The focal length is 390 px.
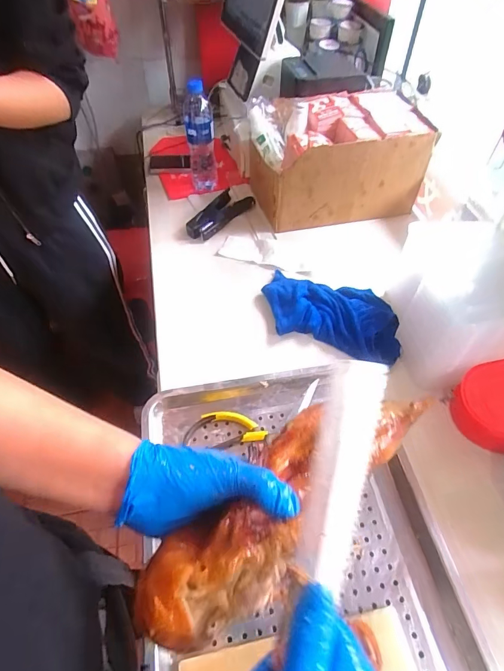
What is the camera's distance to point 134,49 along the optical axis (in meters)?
1.163

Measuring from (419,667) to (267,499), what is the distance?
0.912 ft

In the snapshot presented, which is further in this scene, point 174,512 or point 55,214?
point 55,214

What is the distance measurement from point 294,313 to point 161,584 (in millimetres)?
486

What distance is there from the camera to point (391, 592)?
42.9 centimetres

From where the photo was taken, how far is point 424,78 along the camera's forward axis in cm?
197.6

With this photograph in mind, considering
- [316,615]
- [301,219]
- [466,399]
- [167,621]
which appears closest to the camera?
[316,615]

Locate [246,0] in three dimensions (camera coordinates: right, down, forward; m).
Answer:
(-0.012, -0.791, 0.920)

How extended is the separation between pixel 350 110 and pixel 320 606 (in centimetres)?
86.8

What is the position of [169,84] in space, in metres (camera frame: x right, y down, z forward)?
(-0.267, -0.816, 1.263)

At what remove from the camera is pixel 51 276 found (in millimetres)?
848

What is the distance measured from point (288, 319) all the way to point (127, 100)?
3.891ft

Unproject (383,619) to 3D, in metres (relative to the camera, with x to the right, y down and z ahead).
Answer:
(0.137, 0.295, 0.404)

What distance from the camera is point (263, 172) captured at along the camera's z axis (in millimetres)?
823

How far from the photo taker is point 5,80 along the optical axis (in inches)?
23.64

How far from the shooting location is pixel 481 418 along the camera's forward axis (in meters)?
0.547

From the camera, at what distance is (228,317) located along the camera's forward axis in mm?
772

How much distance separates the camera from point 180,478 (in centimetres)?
28.8

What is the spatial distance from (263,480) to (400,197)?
0.759 metres

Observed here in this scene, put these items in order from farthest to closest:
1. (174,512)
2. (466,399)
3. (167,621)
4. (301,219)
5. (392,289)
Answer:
(301,219) → (392,289) → (466,399) → (174,512) → (167,621)

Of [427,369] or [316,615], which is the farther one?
[427,369]

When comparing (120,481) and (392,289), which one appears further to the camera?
(392,289)

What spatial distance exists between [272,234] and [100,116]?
1.116 m
